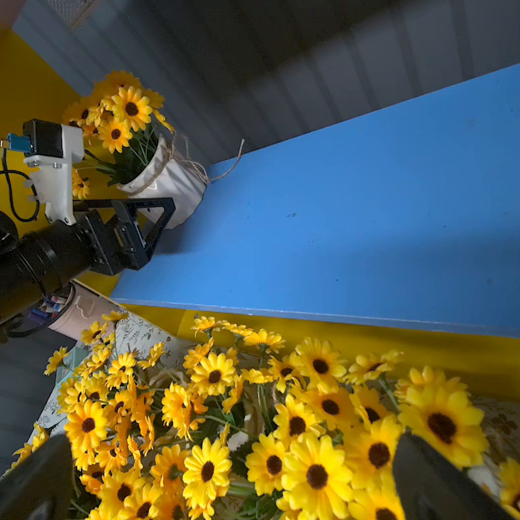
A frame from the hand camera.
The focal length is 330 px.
Along the gripper's own axes, the blue board at (x=465, y=211) is offset from the fingertips by 5.8 inches right, 0.8 inches up and 5.9 inches forward.
The white ribbed pot at (x=172, y=182) lies to the gripper's left.
Seen from the wrist camera, the sunflower at (x=441, y=416) is offset from the fingertips by 3.9 inches right.
